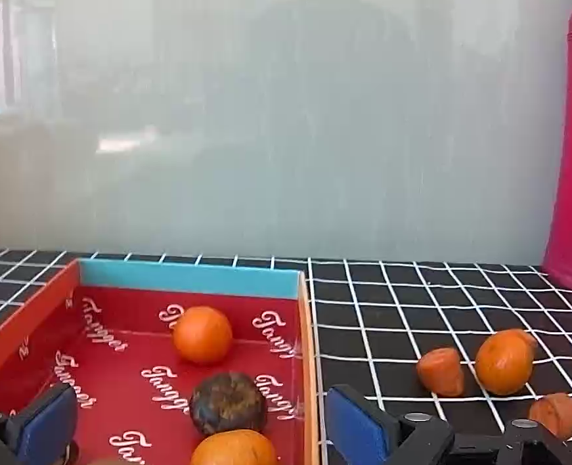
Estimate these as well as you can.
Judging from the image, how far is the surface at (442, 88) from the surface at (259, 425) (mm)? around 414 mm
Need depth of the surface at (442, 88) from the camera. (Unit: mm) around 504 mm
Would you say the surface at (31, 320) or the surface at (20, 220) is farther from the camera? the surface at (20, 220)
